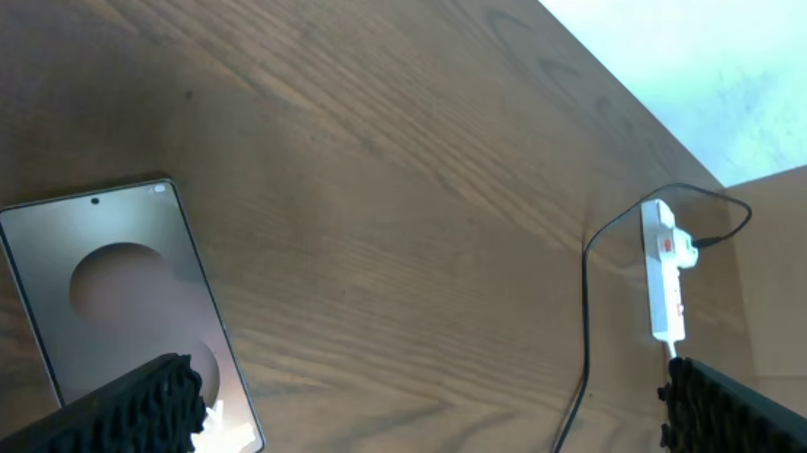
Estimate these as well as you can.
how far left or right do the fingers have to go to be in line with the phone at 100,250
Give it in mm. left by 172 millimeters
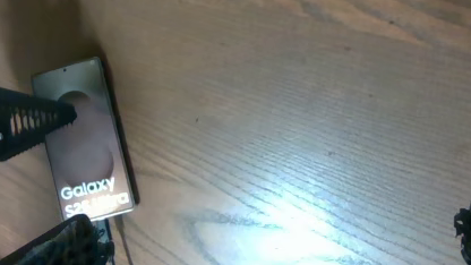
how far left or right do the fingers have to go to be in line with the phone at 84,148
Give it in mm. left by 191 millimeters
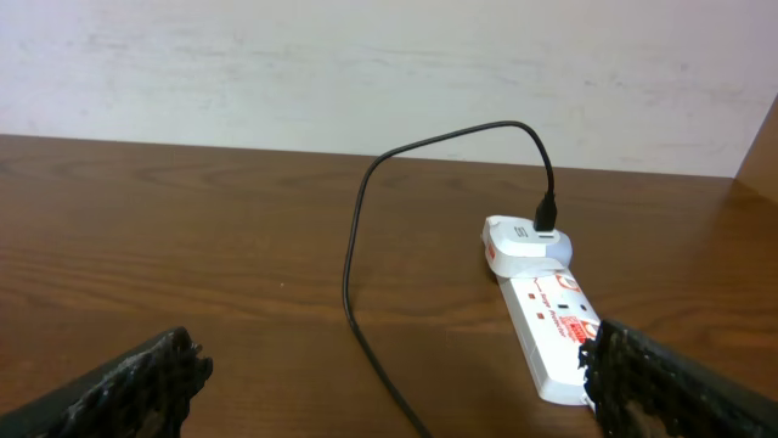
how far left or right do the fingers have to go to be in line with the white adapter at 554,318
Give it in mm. right by 128 millimeters
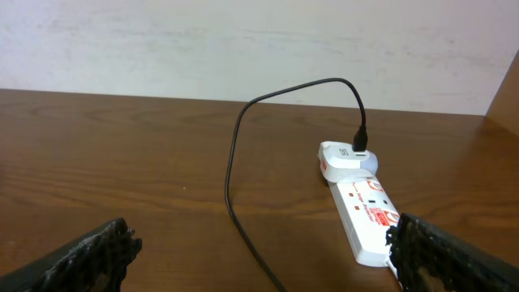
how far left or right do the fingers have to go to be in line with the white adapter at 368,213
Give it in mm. right by 124 millimeters
